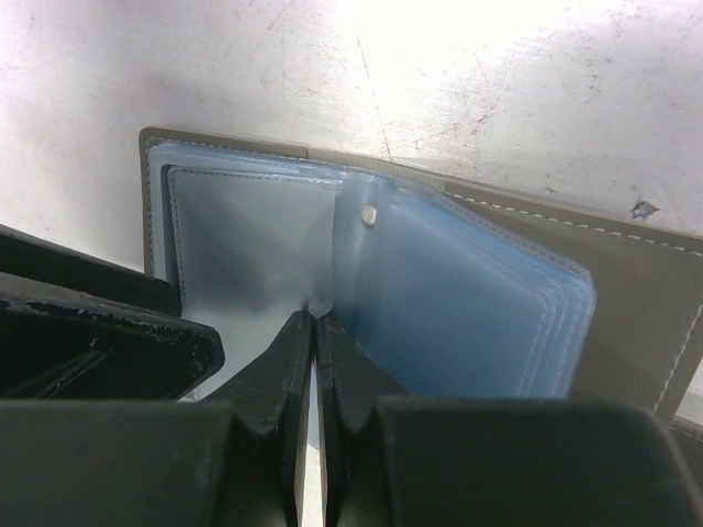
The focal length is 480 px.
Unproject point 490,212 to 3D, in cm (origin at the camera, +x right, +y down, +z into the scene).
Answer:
(3.5, -1.3, 12.4)

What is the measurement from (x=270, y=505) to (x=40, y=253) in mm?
104

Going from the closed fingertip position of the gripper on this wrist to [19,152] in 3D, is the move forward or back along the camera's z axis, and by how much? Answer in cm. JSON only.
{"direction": "forward", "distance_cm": 3.1}

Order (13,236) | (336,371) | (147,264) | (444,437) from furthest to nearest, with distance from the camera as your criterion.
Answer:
(147,264) → (13,236) → (336,371) → (444,437)

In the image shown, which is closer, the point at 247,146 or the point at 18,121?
the point at 247,146

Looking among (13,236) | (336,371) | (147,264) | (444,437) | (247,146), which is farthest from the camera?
(147,264)

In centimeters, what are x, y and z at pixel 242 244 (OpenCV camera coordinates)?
(-3.3, -0.6, 14.1)

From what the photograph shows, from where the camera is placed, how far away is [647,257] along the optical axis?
11.4 centimetres

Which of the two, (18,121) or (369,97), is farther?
(18,121)

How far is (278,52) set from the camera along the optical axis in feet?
0.428

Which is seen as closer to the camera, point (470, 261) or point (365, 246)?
point (470, 261)

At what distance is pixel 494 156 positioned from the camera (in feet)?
0.396

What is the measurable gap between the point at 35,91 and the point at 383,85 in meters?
0.132

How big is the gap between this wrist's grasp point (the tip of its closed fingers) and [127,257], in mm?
82

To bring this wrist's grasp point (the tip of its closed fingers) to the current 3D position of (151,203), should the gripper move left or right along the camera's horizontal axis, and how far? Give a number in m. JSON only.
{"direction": "left", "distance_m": 0.050}

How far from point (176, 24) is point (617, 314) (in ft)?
0.475

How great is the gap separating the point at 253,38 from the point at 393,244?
0.071 m

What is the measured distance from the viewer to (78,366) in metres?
0.100

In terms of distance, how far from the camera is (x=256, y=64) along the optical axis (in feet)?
0.439

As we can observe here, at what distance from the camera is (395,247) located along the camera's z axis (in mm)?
119

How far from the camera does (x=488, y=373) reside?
10.5 centimetres

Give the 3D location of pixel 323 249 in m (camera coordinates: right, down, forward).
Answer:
(-0.008, -0.004, 0.135)

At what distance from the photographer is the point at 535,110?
11.4 centimetres

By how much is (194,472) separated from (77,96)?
17.2 cm

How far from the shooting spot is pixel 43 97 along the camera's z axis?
16.6cm

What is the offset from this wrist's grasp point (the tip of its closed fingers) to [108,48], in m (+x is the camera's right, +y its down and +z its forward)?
(-0.067, -0.088, 0.000)

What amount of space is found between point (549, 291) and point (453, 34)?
0.213 feet
